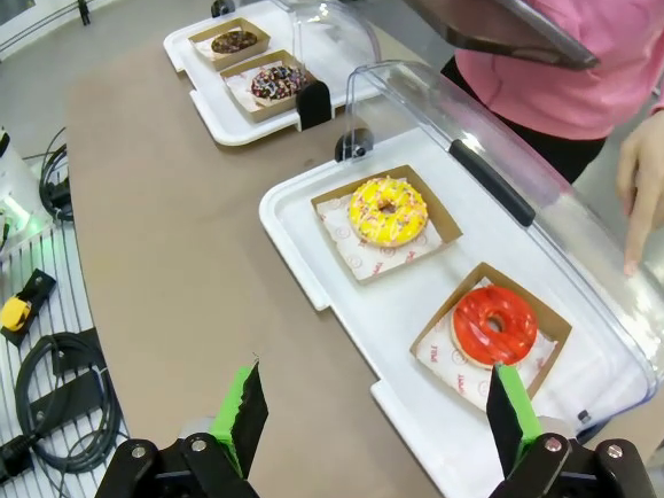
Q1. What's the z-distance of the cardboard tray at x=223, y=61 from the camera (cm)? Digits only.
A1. 67.9

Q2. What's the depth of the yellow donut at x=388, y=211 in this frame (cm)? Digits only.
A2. 52.8

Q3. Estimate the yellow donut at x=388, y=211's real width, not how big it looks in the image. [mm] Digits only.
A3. 94

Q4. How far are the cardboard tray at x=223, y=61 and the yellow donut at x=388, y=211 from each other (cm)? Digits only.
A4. 45.3

